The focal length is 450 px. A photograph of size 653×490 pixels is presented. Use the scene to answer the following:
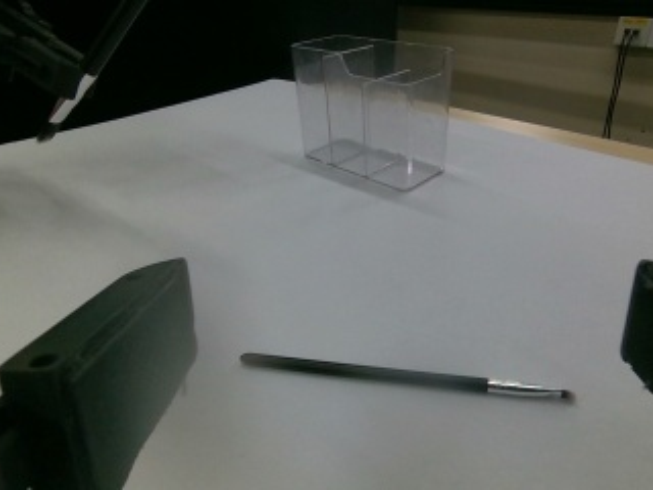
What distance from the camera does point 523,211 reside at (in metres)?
0.311

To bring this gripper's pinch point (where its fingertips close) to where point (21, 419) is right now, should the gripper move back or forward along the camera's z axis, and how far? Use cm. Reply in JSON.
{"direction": "back", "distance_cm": 5.2}

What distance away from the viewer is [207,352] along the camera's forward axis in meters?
0.226

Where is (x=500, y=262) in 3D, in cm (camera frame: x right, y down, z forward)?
(10.7, 1.1, 26.3)

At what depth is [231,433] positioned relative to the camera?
0.185 m

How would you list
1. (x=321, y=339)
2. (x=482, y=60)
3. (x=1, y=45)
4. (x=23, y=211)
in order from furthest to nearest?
(x=482, y=60) → (x=23, y=211) → (x=1, y=45) → (x=321, y=339)

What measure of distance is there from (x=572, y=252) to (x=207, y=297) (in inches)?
8.84

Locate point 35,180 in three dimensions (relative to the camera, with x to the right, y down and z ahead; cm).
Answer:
(-26.4, -5.9, 42.8)

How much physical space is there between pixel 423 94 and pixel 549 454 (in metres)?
0.247

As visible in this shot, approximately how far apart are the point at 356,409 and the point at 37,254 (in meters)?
0.254

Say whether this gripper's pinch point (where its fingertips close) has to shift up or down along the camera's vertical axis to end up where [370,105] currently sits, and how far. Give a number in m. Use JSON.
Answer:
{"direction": "up", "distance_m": 0.112}

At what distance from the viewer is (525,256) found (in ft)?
0.874

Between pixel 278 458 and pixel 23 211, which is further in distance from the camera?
pixel 23 211

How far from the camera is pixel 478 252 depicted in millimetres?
275

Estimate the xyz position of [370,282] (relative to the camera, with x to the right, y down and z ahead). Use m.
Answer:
(0.026, 0.022, 0.259)

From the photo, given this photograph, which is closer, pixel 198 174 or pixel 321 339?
pixel 321 339

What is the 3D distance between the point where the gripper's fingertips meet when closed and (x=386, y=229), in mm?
198

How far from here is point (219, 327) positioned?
0.240m

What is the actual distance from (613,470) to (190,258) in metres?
0.253

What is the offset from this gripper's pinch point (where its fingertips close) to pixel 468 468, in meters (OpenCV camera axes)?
(0.034, 0.077, 0.050)

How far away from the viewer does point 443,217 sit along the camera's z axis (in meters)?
0.314

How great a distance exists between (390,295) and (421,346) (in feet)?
0.135

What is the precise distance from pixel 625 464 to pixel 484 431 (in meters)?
0.051

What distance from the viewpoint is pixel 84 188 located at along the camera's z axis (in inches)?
15.95

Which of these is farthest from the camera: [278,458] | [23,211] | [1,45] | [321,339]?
[23,211]

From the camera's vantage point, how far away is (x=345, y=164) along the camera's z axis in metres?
0.386

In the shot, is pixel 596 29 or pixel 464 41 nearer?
pixel 596 29
